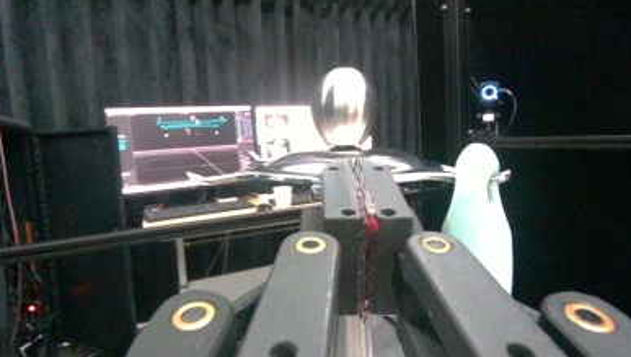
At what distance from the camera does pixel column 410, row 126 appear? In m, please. 2.578 m.
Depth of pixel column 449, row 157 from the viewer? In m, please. 1.511 m.
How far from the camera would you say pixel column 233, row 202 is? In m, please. 1.563 m.
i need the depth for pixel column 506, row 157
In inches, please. 53.7 in.
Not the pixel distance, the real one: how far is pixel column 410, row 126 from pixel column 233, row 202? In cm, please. 154.0 cm.
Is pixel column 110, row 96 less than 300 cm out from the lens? Yes.
